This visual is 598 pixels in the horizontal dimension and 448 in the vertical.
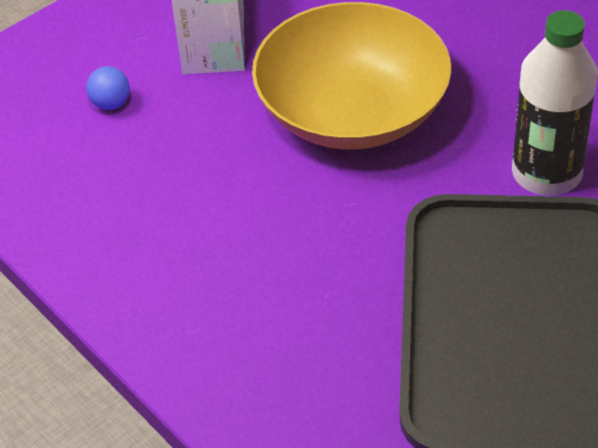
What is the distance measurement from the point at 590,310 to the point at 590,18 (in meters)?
0.36

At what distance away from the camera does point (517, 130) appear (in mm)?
1213

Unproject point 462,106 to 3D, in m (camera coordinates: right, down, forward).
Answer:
(0.150, -0.107, 1.312)

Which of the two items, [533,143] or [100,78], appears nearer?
[533,143]

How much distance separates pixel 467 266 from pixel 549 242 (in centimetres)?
7.4

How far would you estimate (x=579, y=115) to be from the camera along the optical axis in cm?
116.9

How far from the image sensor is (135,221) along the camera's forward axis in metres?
1.24

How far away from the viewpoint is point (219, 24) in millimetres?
1312

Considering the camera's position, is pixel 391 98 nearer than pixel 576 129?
No

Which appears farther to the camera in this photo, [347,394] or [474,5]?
[474,5]

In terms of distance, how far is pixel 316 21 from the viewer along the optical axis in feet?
4.38

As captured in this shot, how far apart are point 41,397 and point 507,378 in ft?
3.98

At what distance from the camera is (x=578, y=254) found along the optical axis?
3.897ft

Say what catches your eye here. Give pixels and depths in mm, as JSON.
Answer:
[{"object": "bottle", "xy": [554, 108], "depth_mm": 1158}, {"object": "bowl", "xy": [351, 74], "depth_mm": 1340}]

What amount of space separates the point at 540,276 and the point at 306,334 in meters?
0.20

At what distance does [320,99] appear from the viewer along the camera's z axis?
1321mm

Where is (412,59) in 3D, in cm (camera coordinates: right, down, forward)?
(10.5, -15.2, 132.4)

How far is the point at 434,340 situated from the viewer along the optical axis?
3.730 ft
